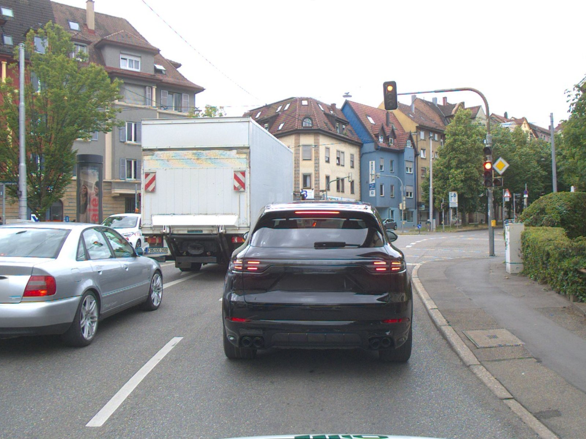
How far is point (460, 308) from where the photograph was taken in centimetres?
881

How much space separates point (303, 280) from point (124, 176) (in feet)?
164

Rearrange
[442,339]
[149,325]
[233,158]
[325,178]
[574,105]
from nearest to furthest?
1. [442,339]
2. [149,325]
3. [233,158]
4. [574,105]
5. [325,178]

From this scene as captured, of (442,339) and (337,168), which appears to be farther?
(337,168)

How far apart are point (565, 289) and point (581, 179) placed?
8583 millimetres

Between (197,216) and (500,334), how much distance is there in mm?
7968

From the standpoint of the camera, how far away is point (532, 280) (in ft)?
37.2

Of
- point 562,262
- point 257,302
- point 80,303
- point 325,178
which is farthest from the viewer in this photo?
point 325,178

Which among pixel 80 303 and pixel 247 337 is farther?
pixel 80 303

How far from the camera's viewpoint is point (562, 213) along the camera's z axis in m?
15.4

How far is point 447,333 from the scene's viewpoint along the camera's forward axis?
7546mm

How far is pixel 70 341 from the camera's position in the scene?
21.9 ft

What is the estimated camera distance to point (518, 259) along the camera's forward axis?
1280 centimetres

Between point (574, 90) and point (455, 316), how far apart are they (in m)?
10.6

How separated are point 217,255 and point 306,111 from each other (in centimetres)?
5939

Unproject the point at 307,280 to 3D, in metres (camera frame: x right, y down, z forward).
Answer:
(0.14, 0.55, 5.61)

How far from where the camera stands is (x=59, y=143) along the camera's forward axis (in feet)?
94.9

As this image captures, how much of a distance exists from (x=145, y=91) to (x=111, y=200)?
10.2 m

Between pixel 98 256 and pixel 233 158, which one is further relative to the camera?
pixel 233 158

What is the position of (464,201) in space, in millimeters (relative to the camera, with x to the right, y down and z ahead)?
(18992, -1903, 64777)

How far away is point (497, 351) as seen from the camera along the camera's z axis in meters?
6.43

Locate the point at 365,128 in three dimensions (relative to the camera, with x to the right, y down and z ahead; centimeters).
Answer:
(967, -1154, 7863)

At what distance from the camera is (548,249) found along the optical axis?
9876 mm
